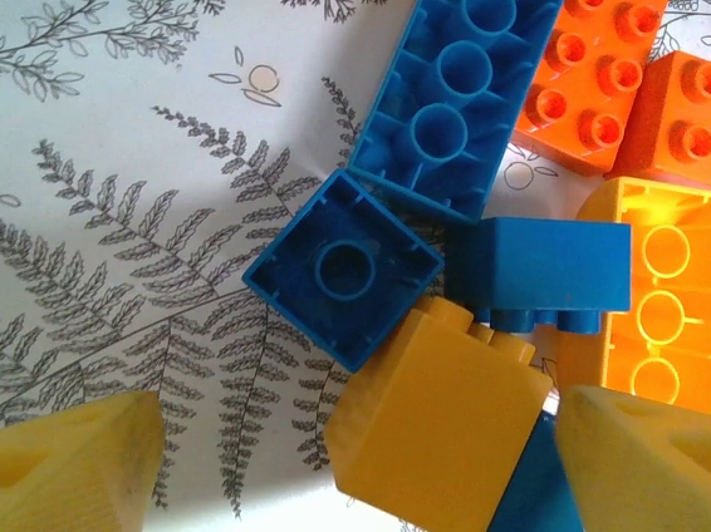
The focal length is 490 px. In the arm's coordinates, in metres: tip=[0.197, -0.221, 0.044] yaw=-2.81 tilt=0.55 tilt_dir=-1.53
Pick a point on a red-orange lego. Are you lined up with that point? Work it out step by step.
Red-orange lego: pixel (578, 104)
Spot straight below the gripper: (352, 400)
Gap right in the image ≈ 0.063 m
Gap up in the image ≈ 0.069 m
Image right, in the arm's axes = (cos(yaw), sin(yaw)) = (cos(-2.81), sin(-2.81)) = (-0.946, -0.326)
Image up, in the arm's axes = (-sin(yaw), cos(yaw)) = (0.326, -0.946)
Move = gap right · image right + gap up · image up = 0.063 · (-0.946, -0.326) + 0.069 · (0.326, -0.946) = (-0.037, -0.086) m
New position = tip + move = (0.197, -0.221) + (-0.037, -0.086) = (0.160, -0.307) m
Length of the move = √((-0.037)² + (-0.086)²) = 0.094 m
Lined up (within 0.02 m)? 0.094 ≥ 0.02, so no
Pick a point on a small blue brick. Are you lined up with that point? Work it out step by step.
Small blue brick: pixel (523, 274)
Spot straight below the gripper: (352, 400)
Gap right in the image ≈ 0.035 m
Gap up in the image ≈ 0.025 m
Image right, in the arm's axes = (cos(yaw), sin(yaw)) = (cos(-2.81), sin(-2.81)) = (-0.946, -0.326)
Image up, in the arm's axes = (-sin(yaw), cos(yaw)) = (0.326, -0.946)
Move = gap right · image right + gap up · image up = 0.035 · (-0.946, -0.326) + 0.025 · (0.326, -0.946) = (-0.025, -0.035) m
New position = tip + move = (0.197, -0.221) + (-0.025, -0.035) = (0.172, -0.256) m
Length of the move = √((-0.025)² + (-0.035)²) = 0.043 m
Lined up (within 0.02 m)? 0.043 ≥ 0.02, so no
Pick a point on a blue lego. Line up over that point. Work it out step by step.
Blue lego: pixel (347, 269)
Spot straight below the gripper: (352, 400)
Gap right in the image ≈ 0.000 m
Gap up in the image ≈ 0.027 m
Image right, in the arm's axes = (cos(yaw), sin(yaw)) = (cos(-2.81), sin(-2.81)) = (-0.946, -0.326)
Image up, in the arm's axes = (-sin(yaw), cos(yaw)) = (0.326, -0.946)
Move = gap right · image right + gap up · image up = 0.000 · (-0.946, -0.326) + 0.027 · (0.326, -0.946) = (0.009, -0.026) m
New position = tip + move = (0.197, -0.221) + (0.009, -0.026) = (0.206, -0.247) m
Length of the move = √(0.009² + (-0.026)²) = 0.028 m
Lined up already (within 0.02 m)? 0.028 ≥ 0.02, so no
